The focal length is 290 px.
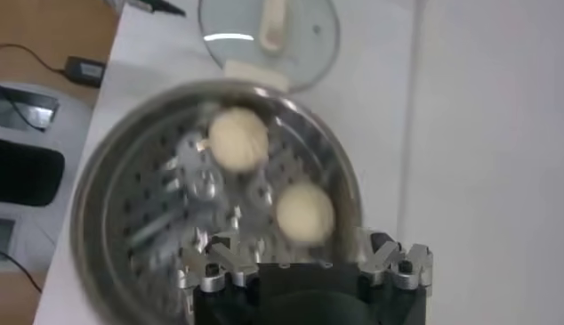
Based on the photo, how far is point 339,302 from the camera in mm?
130

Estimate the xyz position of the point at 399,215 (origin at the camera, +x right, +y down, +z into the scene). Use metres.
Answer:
(0.238, 0.106, 0.584)

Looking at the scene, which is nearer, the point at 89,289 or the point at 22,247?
the point at 89,289

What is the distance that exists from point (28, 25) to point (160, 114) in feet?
4.328

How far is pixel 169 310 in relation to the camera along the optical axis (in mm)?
331

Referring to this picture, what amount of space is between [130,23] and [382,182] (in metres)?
0.554

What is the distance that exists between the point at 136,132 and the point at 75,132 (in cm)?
77.9

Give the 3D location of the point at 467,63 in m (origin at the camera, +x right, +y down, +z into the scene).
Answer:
(0.438, -0.232, 0.684)

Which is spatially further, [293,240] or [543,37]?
[543,37]

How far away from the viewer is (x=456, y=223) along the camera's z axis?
0.611 meters

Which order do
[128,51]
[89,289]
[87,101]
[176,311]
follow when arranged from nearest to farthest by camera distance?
[89,289] → [176,311] → [128,51] → [87,101]

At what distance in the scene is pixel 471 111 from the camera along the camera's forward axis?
665mm

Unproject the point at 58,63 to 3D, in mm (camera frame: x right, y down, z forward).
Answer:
(-895, -395, 1181)

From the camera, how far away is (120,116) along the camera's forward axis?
49.4cm

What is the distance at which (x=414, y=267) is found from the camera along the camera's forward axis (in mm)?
148

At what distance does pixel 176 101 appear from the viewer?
0.310 meters

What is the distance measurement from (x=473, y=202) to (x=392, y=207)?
0.200 meters

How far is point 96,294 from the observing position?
263mm

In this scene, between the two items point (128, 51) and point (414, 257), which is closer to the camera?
point (414, 257)

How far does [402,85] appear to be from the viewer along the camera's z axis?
0.635 metres

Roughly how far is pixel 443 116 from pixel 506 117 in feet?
0.601

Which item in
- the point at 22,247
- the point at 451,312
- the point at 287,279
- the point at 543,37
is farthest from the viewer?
the point at 22,247

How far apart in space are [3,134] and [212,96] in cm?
90.1
